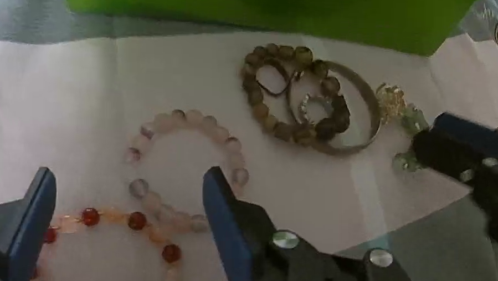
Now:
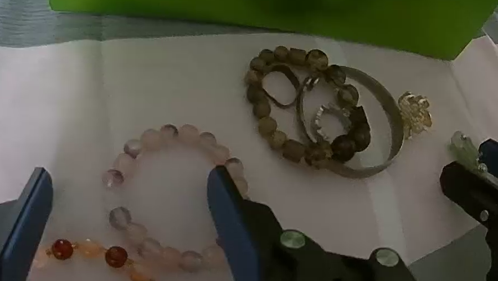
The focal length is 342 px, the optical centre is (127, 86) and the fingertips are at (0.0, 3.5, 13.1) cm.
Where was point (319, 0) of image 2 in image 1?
[305, 4]
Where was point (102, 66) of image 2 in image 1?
[116, 61]
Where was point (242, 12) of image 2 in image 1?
[237, 14]
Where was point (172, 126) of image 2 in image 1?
[180, 111]
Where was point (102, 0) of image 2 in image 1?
[114, 3]
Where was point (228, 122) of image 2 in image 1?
[227, 107]
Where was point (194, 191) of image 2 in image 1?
[199, 169]
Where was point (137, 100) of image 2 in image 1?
[149, 89]
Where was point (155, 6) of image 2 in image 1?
[161, 9]
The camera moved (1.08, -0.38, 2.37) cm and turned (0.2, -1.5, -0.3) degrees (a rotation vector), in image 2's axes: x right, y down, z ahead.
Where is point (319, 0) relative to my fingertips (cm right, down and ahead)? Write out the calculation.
In image 1: (305, 4)
Lens distortion: too large to triangulate
Estimated depth ≈ 14.4 cm
Right of the camera ≈ 9.4 cm
Down from the camera ≈ -4.2 cm
Offset = (right, down, depth) - fingertips = (9.4, -4.2, 14.4) - (0.0, 3.5, 13.1) = (9.4, -7.7, 1.3) cm
Between the fingers? no
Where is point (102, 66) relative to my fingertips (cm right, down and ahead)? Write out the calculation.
In image 1: (116, 61)
Lens distortion: small
Without the rotation = (116, 61) rotated by (-0.2, 1.5, 0.3) degrees = (125, 62)
Shift in x = 125 - 102 = 23 px
Pixels from centre = 125 - 127 = -2 px
Depth = (focal length × move right - pixels from centre × move ahead) / shift = (342 × 1.08 - (-2) × 2.37) / 23 = (369.36 - (-4.74)) / 23 = 374.1 / 23 = 16.3 cm
Right of the camera = (x - centre x) × depth / focal length = (102 - 127) × 16.3 / 342 = -1.2 cm
Down from the camera = (y - centre y) × depth / focal length = (66 - 86) × 16.3 / 342 = -1.0 cm
Offset = (right, down, depth) - fingertips = (-1.2, -1.0, 16.3) - (0.0, 3.5, 13.1) = (-1.2, -4.5, 3.2) cm
Between the fingers? no
